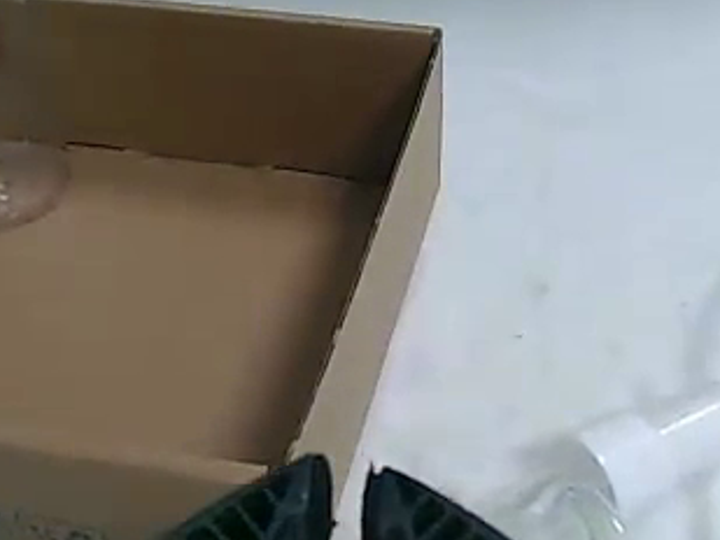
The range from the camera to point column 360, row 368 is 0.24 m.
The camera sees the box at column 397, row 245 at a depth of 0.26 m.
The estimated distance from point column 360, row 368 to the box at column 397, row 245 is 0.04 m.
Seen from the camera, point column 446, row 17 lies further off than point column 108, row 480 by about 0.20 m.
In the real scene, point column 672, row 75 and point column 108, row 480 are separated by 0.25 m, point to point.
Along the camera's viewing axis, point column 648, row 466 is 0.23 m out.
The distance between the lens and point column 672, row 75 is 0.36 m.
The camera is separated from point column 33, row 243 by 0.30 m.
